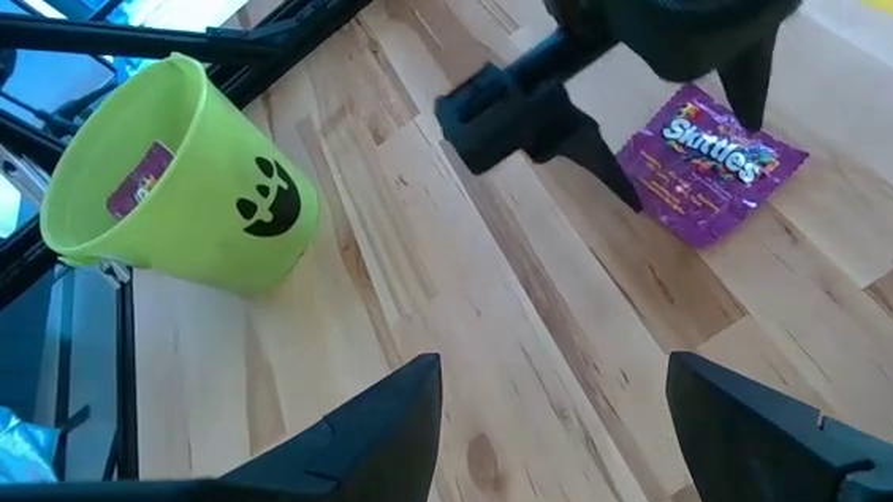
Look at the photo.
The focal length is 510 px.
The camera sees the lime green bucket located at (219, 228) at a depth of 33 cm.
The lime green bucket located at (219, 228) is roughly 16 cm across.
